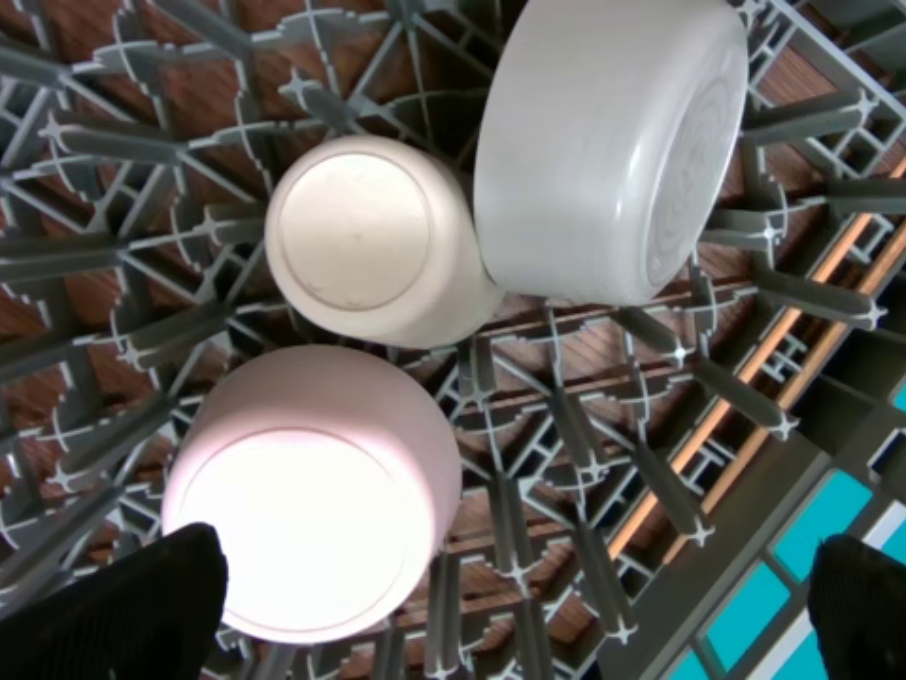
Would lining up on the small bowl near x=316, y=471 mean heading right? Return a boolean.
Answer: False
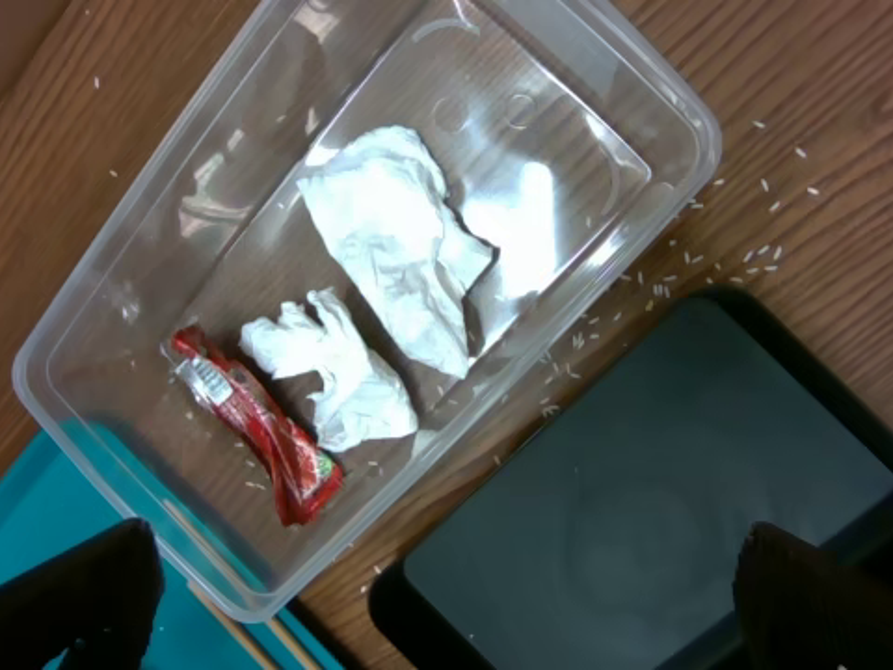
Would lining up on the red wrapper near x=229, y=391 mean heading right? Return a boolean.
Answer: False
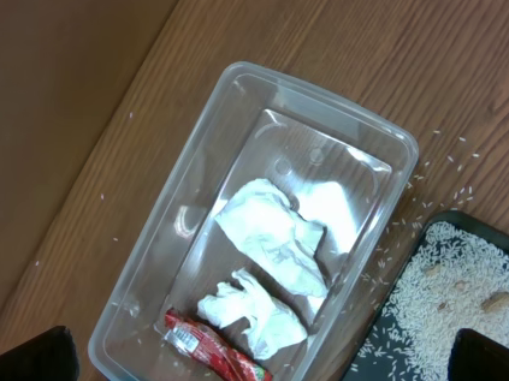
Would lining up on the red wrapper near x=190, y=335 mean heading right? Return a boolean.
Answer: False
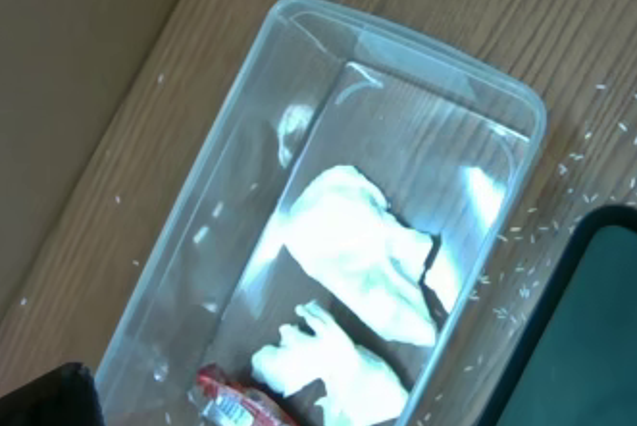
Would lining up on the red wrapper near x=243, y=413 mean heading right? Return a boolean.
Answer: False
